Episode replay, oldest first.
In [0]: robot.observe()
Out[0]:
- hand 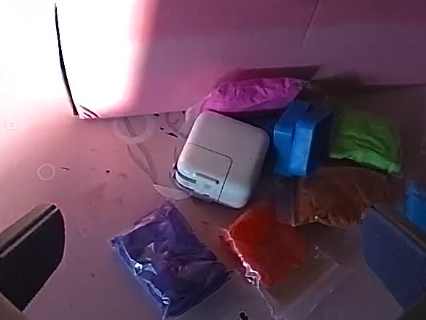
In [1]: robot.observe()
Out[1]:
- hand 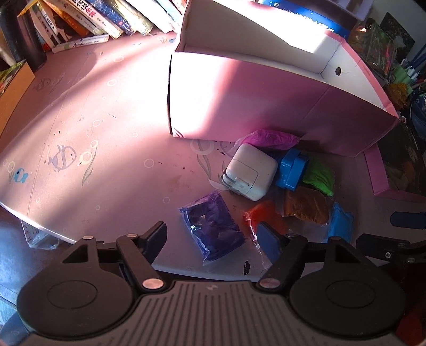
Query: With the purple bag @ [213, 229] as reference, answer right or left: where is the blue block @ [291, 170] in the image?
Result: right
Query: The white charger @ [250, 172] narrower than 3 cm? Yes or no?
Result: no
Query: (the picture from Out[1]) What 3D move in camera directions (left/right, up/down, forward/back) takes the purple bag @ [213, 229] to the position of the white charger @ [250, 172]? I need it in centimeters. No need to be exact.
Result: right: 4 cm, then up: 5 cm, then forward: 1 cm
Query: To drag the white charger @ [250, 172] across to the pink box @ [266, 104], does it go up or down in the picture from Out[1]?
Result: up
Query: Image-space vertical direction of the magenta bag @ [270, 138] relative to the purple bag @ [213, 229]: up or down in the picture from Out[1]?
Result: up
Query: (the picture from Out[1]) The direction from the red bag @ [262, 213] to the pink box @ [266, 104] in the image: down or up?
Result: up
